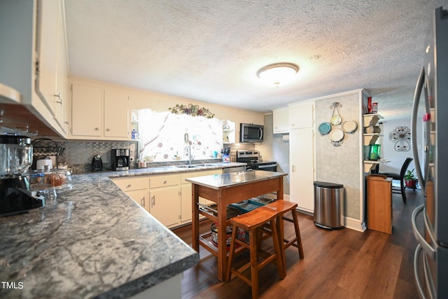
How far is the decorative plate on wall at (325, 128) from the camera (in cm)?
328.9
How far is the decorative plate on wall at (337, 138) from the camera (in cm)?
315.0
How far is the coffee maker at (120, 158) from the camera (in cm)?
285.2
